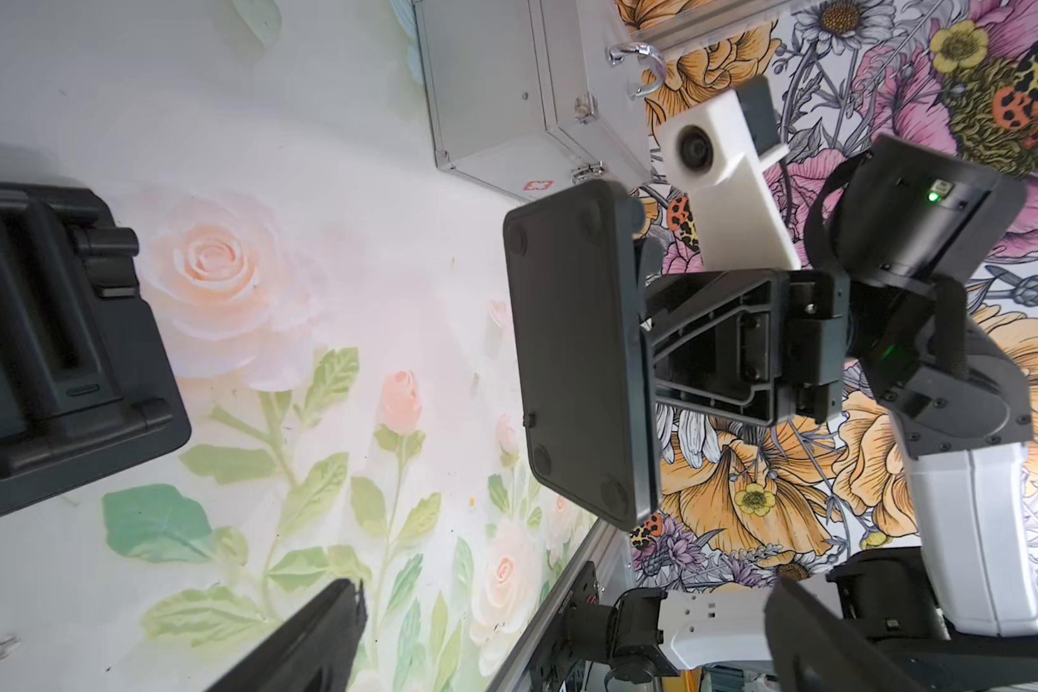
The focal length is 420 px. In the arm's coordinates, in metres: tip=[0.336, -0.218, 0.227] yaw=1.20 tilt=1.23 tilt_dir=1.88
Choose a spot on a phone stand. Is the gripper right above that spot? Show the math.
Phone stand: at (578, 351)
Going straight down, the gripper lands at: (108, 521)
Error right in the picture ≈ 0.048 m
Error up in the picture ≈ 0.064 m
Picture right, in the arm's axes = (cos(yaw), sin(yaw)) = (cos(1.20), sin(1.20)) = (0.362, 0.932)
Picture up, in the arm's axes = (-sin(yaw), cos(yaw)) = (-0.932, 0.362)
Move = error right × picture right + error up × picture up = 0.048 × (0.362, 0.932) + 0.064 × (-0.932, 0.362) = (-0.042, 0.068) m
New position = tip + move = (0.336, -0.218) + (-0.042, 0.068) = (0.294, -0.150) m
Distance to move = √((-0.042)² + 0.068²) = 0.080 m
Lined up (within 0.02 m)? 0.080 ≥ 0.02, so no
